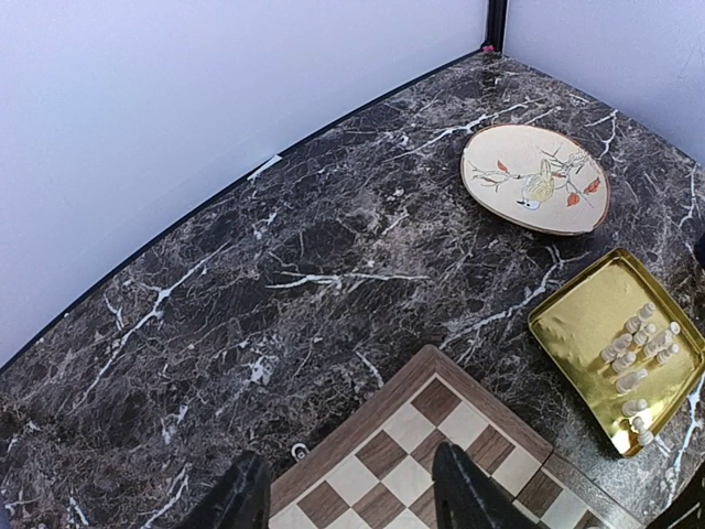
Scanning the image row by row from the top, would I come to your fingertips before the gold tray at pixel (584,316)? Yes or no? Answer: No
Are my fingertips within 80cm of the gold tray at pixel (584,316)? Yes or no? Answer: Yes
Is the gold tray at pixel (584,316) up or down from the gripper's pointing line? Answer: Down
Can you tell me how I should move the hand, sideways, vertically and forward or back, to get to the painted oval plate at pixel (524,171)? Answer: 22.7cm right, 2.0cm up, 38.6cm forward
